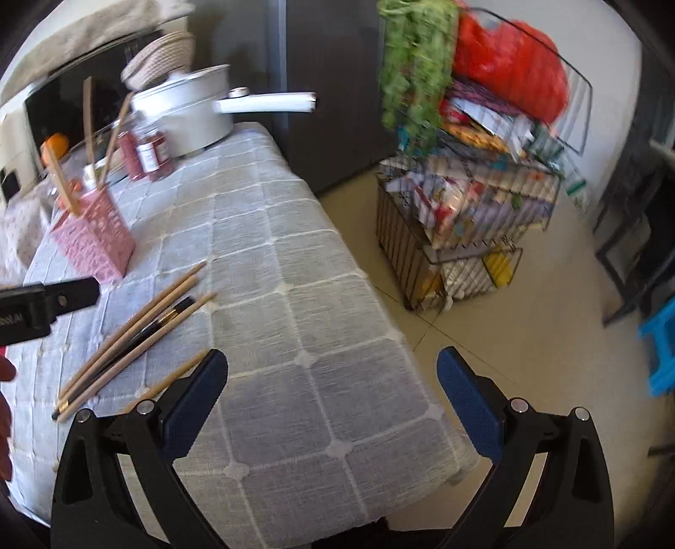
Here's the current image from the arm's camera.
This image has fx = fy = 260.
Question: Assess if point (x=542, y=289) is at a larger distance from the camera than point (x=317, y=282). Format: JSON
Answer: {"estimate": true}

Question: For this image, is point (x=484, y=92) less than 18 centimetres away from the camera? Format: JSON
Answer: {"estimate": false}

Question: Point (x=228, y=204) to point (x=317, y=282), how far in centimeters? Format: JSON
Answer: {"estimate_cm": 19.6}

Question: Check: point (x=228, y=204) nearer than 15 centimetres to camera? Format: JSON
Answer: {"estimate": false}

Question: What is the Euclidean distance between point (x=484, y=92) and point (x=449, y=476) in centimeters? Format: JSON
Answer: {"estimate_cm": 42.8}

